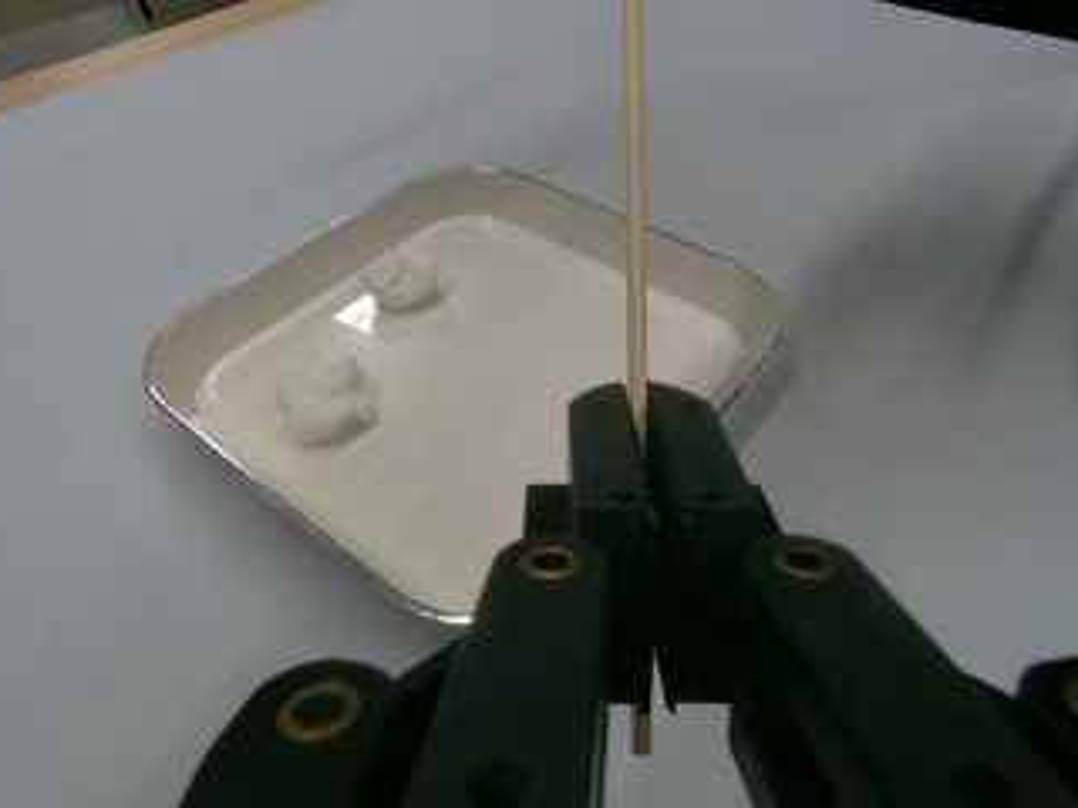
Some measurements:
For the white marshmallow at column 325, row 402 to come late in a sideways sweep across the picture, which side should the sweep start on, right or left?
right
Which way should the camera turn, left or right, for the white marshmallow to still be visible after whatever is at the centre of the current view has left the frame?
left
